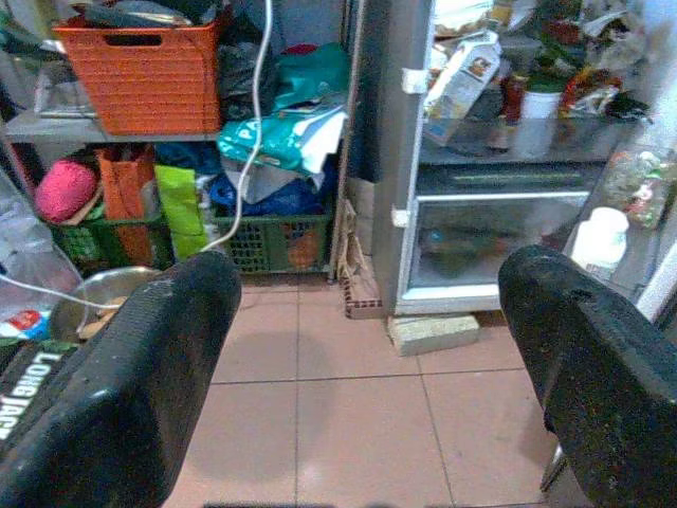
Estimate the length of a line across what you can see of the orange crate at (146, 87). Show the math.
Actual size ~ 19.5 cm
Opposite edges: (143, 28), (149, 134)
Size in pixels = sqrt((149 - 143)**2 + (134 - 28)**2) = 106 px
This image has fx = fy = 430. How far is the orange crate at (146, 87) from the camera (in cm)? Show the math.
Distance = focal length * actual size / size in pixels = 430 * 19.5 / 106 = 79.1 cm
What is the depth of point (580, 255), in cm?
60.9
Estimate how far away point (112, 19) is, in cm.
72.0
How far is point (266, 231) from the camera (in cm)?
100.1
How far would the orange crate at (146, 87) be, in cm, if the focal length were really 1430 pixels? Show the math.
Distance = focal length * actual size / size in pixels = 1430 * 19.5 / 106 = 263.1 cm
